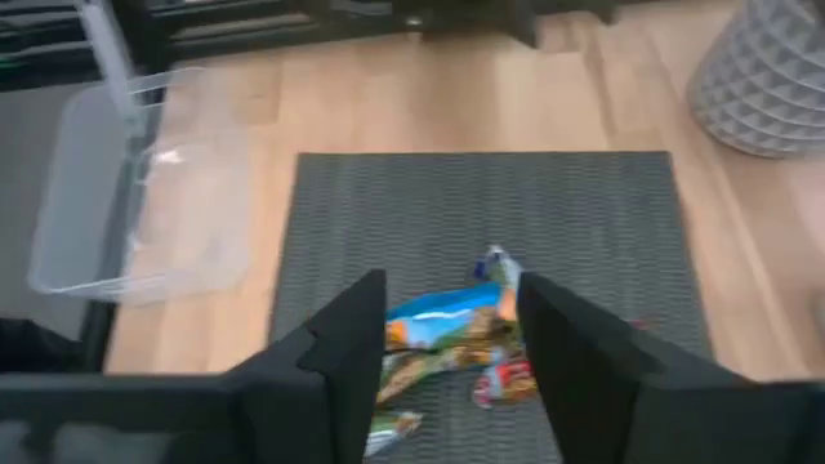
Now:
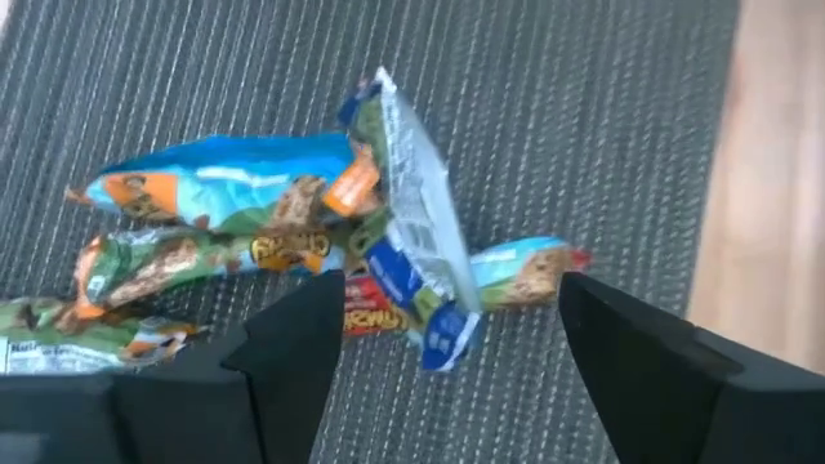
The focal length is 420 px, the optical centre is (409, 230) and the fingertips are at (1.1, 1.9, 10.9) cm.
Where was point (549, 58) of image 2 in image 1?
[579, 219]
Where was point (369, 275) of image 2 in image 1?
[524, 355]
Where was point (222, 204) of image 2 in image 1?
[431, 332]
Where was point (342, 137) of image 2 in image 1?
[492, 283]
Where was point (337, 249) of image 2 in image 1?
[498, 346]
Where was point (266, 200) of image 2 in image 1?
[458, 324]
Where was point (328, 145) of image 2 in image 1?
[485, 288]
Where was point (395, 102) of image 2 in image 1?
[507, 260]
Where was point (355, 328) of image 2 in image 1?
[517, 392]
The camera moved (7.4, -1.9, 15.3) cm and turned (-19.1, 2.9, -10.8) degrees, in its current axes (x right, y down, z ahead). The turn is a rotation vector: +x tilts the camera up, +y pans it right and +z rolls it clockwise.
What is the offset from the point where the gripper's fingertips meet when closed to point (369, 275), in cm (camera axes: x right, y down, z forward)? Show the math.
In image 1: (524, 355)
Lens distortion: small
Without the rotation = (524, 355) rotated by (19.1, -2.9, 10.8) degrees = (485, 228)
Disparity in x = 485 − 369 = 116 px
Pixels from centre = 485 − 409 = 76 px
Depth = (focal length × move right − pixels from centre × move ahead) / disparity = (420 × 7.4 − 76 × 15.3) / 116 = (3108 − 1162.8) / 116 = 1945.2 / 116 = 16.8 cm
Right of the camera = (x − centre x) × depth / focal length = (369 − 409) × 16.8 / 420 = -1.6 cm
Down from the camera = (y − centre y) × depth / focal length = (275 − 230) × 16.8 / 420 = 1.8 cm
Offset = (right, down, depth) − fingertips = (-1.6, 1.8, 16.8) − (1.1, 1.9, 10.9) = (-2.7, -0.1, 5.9) cm
Between the fingers? no
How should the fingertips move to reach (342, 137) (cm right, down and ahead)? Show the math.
In image 1: (492, 283)
Lens distortion: small
Without the rotation = (492, 283) rotated by (19.1, -2.9, 10.8) degrees = (473, 155)
Disparity in x = 473 − 342 = 131 px
Pixels from centre = 473 − 409 = 64 px
Depth = (focal length × move right − pixels from centre × move ahead) / disparity = (420 × 7.4 − 64 × 15.3) / 131 = (3108 − 979.2) / 131 = 2128.8 / 131 = 16.3 cm
Right of the camera = (x − centre x) × depth / focal length = (342 − 409) × 16.3 / 420 = -2.6 cm
Down from the camera = (y − centre y) × depth / focal length = (137 − 230) × 16.3 / 420 = -3.6 cm
Offset = (right, down, depth) − fingertips = (-2.6, -3.6, 16.3) − (1.1, 1.9, 10.9) = (-3.7, -5.5, 5.4) cm
Between the fingers? no
